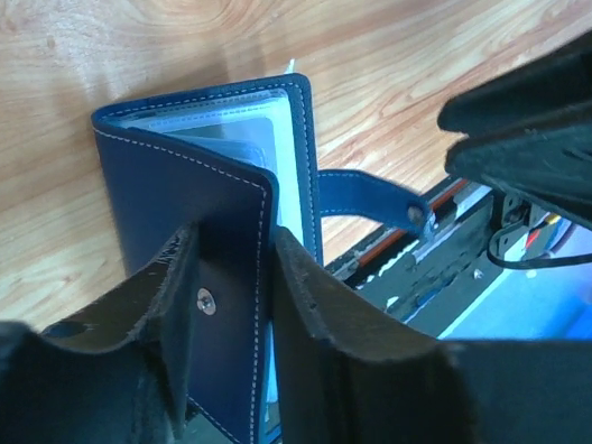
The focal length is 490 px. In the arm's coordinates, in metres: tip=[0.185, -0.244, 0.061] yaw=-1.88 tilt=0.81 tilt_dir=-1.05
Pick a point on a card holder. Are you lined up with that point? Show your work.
Card holder: at (234, 135)
Going straight down, the gripper lands at: (153, 185)
Gap right in the picture ~ 0.027 m
Gap up in the picture ~ 0.019 m
Picture right, in the arm's axes = (cos(yaw), sin(yaw)) = (cos(-1.88), sin(-1.88)) = (-0.304, -0.953)
Picture up, in the arm's axes = (-sin(yaw), cos(yaw)) = (0.953, -0.304)
Move = gap right * picture right + gap up * picture up = 0.027 * (-0.304, -0.953) + 0.019 * (0.953, -0.304) = (0.010, -0.032) m
New position = tip + move = (0.185, -0.244) + (0.010, -0.032) = (0.195, -0.276) m
Distance to move = sqrt(0.010**2 + (-0.032)**2) = 0.034 m
Lined up (within 0.02 m)? 0.034 >= 0.02, so no
